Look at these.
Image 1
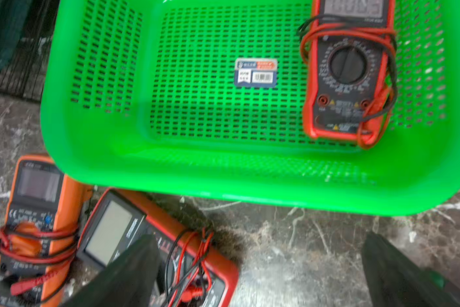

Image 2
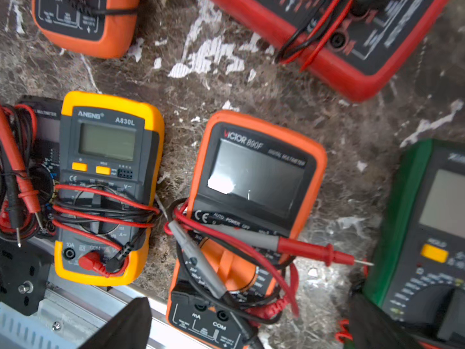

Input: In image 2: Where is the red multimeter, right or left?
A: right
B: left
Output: A
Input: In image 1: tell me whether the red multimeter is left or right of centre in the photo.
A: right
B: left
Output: B
